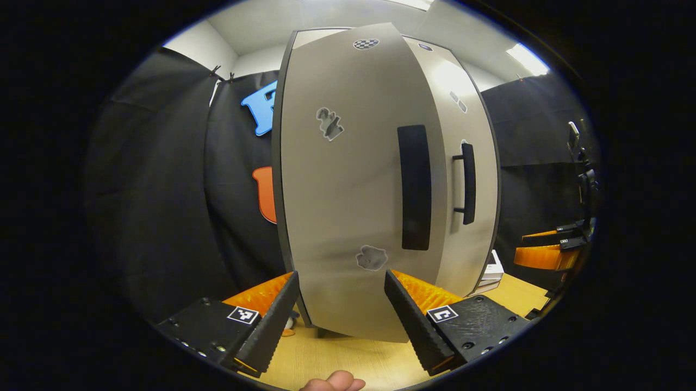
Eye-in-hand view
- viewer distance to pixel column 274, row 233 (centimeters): 73.0
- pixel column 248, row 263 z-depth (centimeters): 72.2
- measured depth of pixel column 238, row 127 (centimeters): 67.1
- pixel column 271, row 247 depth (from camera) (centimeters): 73.1
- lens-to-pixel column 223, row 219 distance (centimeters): 68.2
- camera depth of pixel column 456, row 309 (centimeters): 6.1
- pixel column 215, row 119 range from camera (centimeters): 62.3
